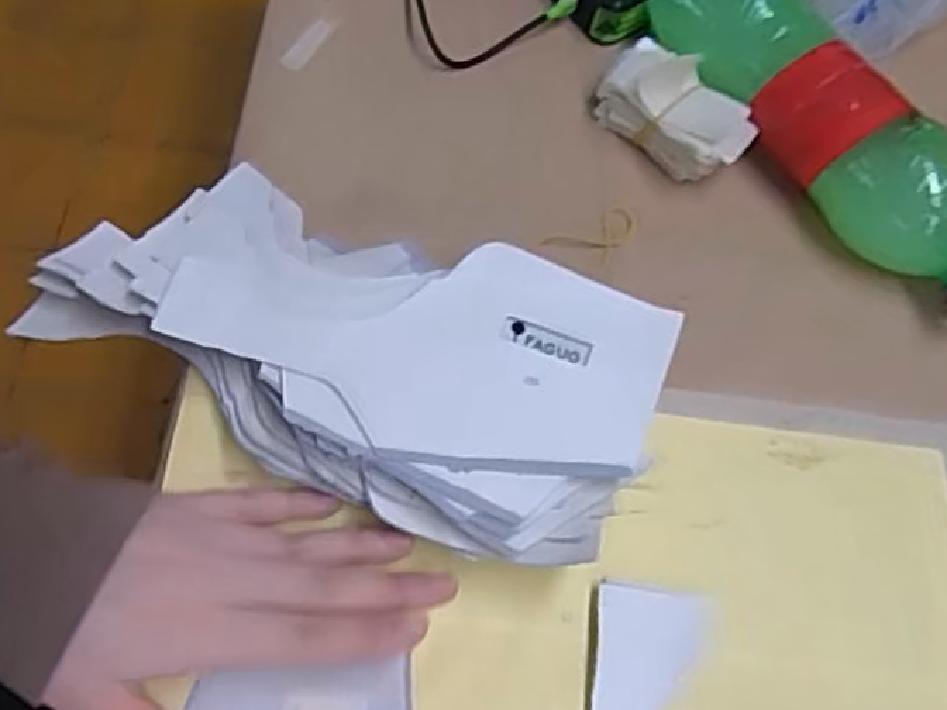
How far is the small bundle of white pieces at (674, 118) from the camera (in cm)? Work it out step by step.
Edges: (611, 65), (737, 160)
True size ≈ 7.4 cm
Size in the image = √((737 − 611)² + (160 − 65)²) = 158 px
Focal length ≈ 940 px
Distance from the camera = focal length × true size / size in the image = 940 × 7.4 / 158 = 44.0 cm
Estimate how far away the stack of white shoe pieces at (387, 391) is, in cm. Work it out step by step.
Edges: (53, 251), (629, 480)
True size ≈ 25.0 cm
Size in the image = √((629 − 53)² + (480 − 251)²) = 620 px
Distance from the camera = focal length × true size / size in the image = 940 × 25.0 / 620 = 37.9 cm
